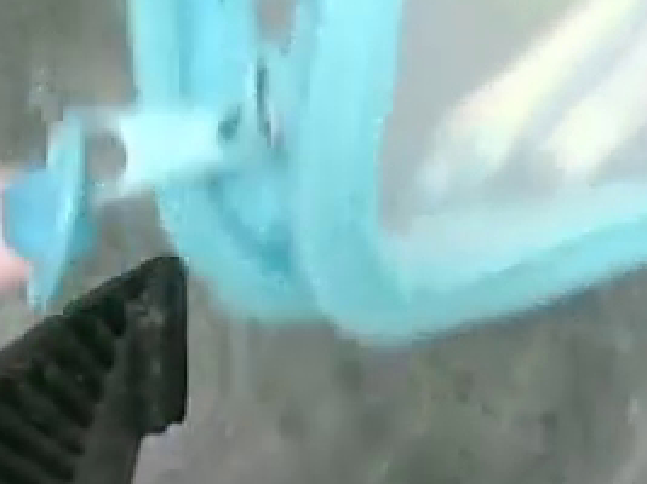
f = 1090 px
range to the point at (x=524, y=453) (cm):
23.1
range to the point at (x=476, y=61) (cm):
20.6
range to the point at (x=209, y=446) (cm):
20.8
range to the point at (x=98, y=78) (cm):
19.6
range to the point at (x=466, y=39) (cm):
20.7
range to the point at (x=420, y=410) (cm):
22.2
